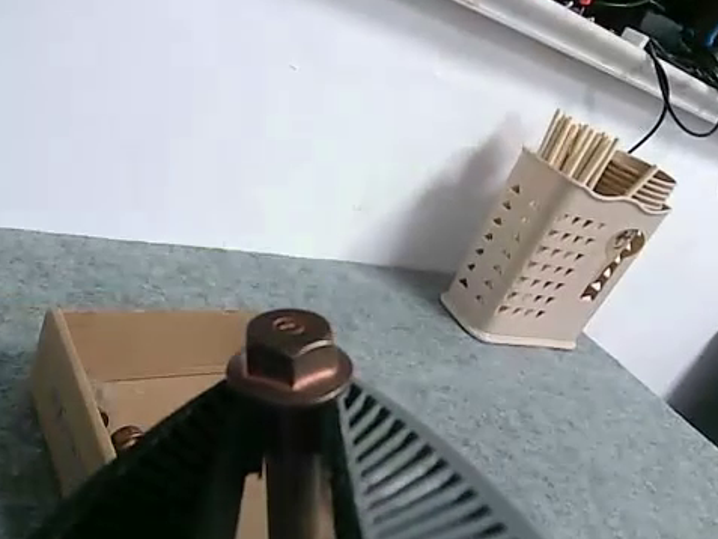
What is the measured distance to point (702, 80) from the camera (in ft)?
2.38

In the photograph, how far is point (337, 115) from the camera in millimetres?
550

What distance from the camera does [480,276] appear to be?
0.64 meters

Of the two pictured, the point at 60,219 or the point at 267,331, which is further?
the point at 60,219

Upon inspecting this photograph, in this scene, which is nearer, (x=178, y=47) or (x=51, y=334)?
(x=51, y=334)

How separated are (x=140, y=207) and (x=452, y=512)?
45.4cm

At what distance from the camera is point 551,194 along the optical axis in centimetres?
59.1

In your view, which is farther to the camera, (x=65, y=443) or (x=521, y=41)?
(x=521, y=41)

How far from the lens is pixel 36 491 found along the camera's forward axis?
0.942ft

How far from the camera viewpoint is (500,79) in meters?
0.62

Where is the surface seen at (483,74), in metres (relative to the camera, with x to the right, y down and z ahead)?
(0.109, -0.171, 0.610)

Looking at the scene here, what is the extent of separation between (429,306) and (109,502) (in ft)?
1.92

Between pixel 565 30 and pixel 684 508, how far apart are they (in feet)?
1.30

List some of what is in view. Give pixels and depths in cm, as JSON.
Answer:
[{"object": "copper bolt", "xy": [291, 359], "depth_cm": 11.0}]

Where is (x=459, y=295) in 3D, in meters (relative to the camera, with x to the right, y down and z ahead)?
(0.097, 0.025, 0.660)

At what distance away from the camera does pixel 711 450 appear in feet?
2.16

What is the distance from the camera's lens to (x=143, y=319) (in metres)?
0.35

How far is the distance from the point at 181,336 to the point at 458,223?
39.7 centimetres
